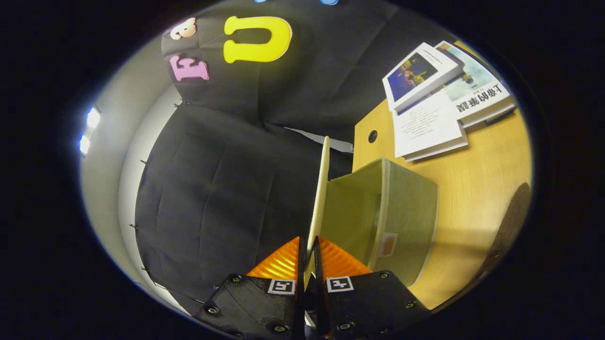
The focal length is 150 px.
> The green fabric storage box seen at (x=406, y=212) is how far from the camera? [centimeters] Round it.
18 centimeters
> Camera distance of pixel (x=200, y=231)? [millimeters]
755 millimeters
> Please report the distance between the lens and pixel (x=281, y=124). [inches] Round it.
40 inches
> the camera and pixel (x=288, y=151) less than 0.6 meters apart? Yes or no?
No
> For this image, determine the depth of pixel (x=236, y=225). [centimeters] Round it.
83 centimeters
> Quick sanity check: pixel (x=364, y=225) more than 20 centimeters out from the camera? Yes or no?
Yes
